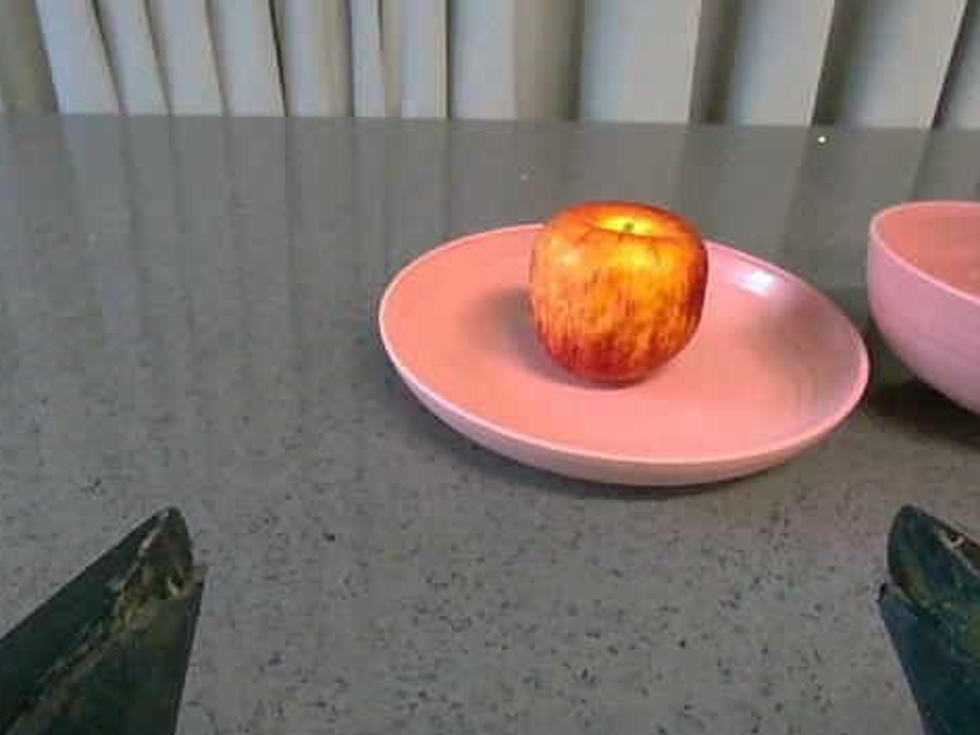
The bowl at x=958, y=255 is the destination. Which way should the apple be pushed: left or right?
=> Right.
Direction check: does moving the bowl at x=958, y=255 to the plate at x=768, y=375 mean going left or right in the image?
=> Left.
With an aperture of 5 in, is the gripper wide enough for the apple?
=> Yes.
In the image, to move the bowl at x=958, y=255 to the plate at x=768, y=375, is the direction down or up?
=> Down.
